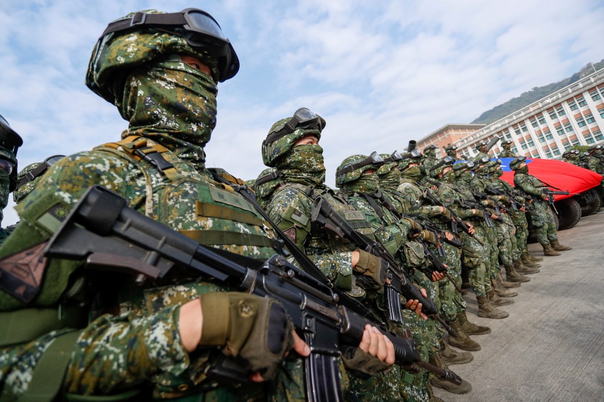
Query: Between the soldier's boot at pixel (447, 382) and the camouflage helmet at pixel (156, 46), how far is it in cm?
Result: 169.7 cm.
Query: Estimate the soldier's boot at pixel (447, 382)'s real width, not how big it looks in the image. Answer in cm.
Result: 9.0 cm.
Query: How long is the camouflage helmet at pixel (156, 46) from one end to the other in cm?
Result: 32.1 cm.
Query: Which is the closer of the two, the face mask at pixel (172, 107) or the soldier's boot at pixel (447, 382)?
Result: The face mask.
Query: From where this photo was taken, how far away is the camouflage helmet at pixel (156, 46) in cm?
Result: 79.8 cm.
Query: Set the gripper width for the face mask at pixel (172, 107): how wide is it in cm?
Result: 23.8 cm.
